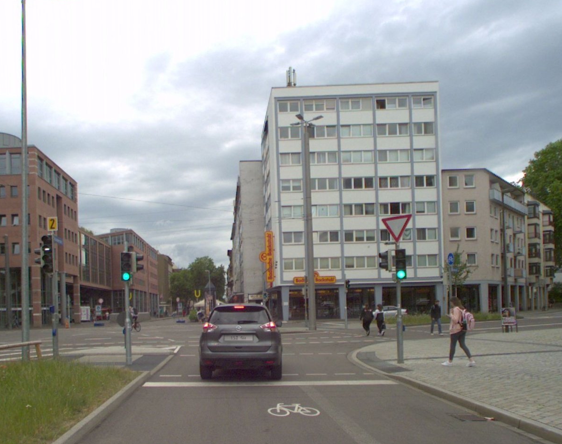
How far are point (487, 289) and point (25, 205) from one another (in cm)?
5108

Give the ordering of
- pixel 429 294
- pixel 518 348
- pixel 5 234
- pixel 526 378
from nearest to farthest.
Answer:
pixel 526 378, pixel 518 348, pixel 5 234, pixel 429 294

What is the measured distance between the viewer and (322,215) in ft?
167

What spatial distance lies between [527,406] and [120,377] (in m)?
6.95

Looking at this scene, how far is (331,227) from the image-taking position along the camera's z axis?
5080cm

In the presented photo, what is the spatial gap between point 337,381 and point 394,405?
2.58 meters

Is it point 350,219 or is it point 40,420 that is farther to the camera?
point 350,219

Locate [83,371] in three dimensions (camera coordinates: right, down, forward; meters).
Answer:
(-3.59, 2.64, 7.58)

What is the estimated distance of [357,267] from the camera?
50465 mm

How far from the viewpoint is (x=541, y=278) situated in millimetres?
67237

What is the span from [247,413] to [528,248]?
224 ft

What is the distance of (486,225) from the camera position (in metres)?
53.2

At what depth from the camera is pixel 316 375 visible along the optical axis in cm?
1024

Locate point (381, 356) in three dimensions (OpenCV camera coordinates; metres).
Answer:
(3.07, 4.12, 14.18)

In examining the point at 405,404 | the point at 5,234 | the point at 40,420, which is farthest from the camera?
the point at 5,234

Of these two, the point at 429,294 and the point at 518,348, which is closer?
the point at 518,348

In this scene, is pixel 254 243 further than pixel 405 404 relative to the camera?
Yes

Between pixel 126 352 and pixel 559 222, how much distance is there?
85.4m

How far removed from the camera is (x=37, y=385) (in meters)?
6.03

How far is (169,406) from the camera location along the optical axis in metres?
6.66

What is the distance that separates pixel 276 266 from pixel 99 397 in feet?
145

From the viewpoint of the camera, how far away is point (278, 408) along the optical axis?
6.70m

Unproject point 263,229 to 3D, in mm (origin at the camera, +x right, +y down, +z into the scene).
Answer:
(-2733, 1216, 64391)
